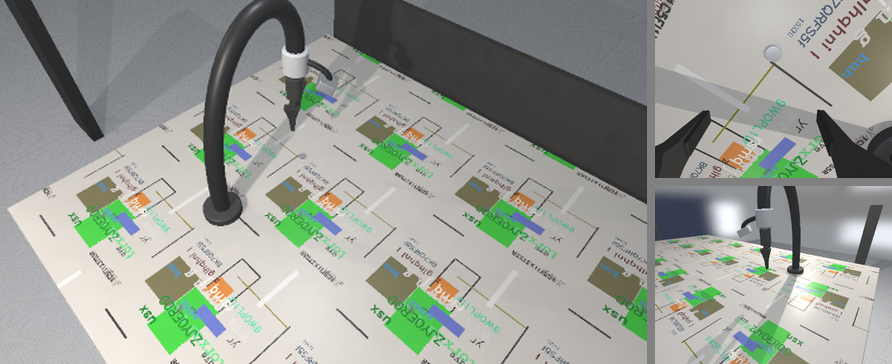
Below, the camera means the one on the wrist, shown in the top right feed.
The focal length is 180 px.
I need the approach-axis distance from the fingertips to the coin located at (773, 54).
Still 4.4 in.
